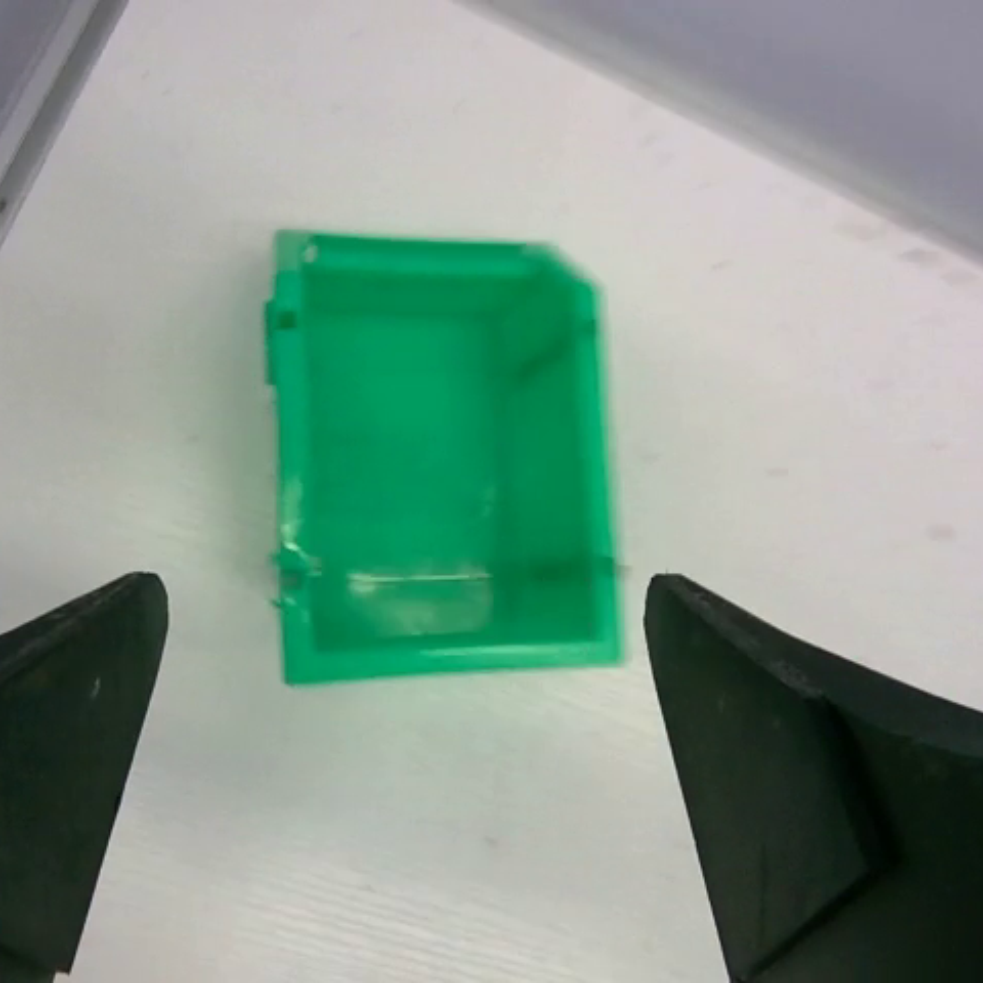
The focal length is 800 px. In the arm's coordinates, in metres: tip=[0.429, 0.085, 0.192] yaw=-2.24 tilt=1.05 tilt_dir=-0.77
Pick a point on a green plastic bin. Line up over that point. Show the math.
Green plastic bin: at (449, 541)
Going straight down, the gripper lands at: (348, 641)
Error right in the image ≈ 0.049 m
Error up in the image ≈ 0.045 m
Image right, in the arm's axes = (cos(yaw), sin(yaw)) = (cos(-2.24), sin(-2.24)) = (-0.620, -0.784)
Image up, in the arm's axes = (-sin(yaw), cos(yaw)) = (0.784, -0.620)
Move = error right × image right + error up × image up = 0.049 × (-0.620, -0.784) + 0.045 × (0.784, -0.620) = (0.005, -0.066) m
Goal = tip + move = (0.429, 0.085) + (0.005, -0.066) = (0.434, 0.019) m
Distance to move = √(0.005² + (-0.066)²) = 0.066 m
Lined up to begin with (within 0.02 m)? 0.066 ≥ 0.02, so no
